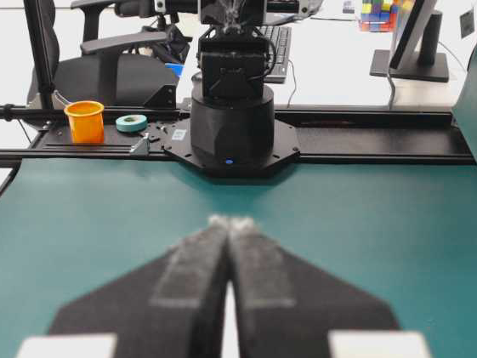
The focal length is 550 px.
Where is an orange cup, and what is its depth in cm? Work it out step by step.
Pixel: (85, 120)
Edge pixels: (69, 122), (103, 122)
Apparent size = 103 − 69 = 34 px
Physical size ≈ 5.1 cm
Distance = focal length × physical size / apparent size = 550 × 5.1 / 34 = 82.5 cm
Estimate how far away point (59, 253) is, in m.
0.62
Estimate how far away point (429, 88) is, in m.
1.16
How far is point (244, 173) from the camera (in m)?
0.78
